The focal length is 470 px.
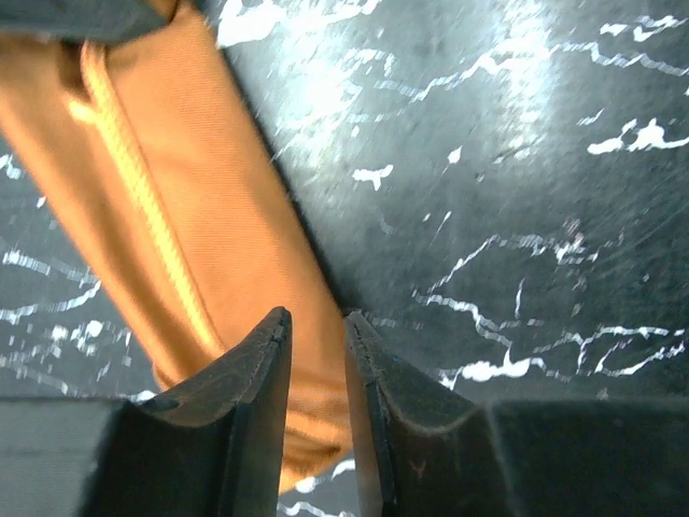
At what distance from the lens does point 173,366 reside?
0.218 metres

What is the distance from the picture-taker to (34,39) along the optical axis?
19.0 centimetres

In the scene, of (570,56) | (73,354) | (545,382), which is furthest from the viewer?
(73,354)

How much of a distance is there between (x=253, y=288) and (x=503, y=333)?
0.113m

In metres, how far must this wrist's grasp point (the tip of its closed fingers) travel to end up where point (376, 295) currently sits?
0.069

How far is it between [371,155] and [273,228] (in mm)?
52

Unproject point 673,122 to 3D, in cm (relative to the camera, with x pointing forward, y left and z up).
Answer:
(18.5, -12.7, 5.3)

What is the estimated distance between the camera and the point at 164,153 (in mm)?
186

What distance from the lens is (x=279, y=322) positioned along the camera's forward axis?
0.129 meters

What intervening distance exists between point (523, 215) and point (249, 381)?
151 mm

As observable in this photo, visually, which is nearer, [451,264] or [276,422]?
[276,422]

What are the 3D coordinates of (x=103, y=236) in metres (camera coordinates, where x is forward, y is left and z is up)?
(0.207, 0.110, 0.010)

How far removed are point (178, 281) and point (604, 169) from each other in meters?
0.184

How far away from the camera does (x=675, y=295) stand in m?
0.198

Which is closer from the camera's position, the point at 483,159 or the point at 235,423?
the point at 235,423

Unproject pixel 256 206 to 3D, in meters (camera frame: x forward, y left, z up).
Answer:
(0.194, 0.037, 0.022)

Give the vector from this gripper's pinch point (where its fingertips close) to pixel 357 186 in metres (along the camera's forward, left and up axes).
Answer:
(0.055, -0.015, 0.050)

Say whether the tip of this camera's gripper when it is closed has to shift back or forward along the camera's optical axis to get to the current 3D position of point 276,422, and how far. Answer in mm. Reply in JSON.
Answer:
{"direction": "back", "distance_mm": 39}

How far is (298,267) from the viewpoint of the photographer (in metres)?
0.201

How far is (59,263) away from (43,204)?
3.1 centimetres

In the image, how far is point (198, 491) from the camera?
0.054 metres

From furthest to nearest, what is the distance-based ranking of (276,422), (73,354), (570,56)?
(73,354), (570,56), (276,422)

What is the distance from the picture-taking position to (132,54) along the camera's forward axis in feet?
0.593

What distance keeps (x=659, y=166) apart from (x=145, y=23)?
21.1cm

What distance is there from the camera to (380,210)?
8.08 inches

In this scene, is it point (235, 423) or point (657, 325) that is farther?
point (657, 325)

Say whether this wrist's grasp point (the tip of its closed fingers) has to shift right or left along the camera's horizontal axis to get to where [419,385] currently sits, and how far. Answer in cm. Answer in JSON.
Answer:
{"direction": "right", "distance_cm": 2.3}
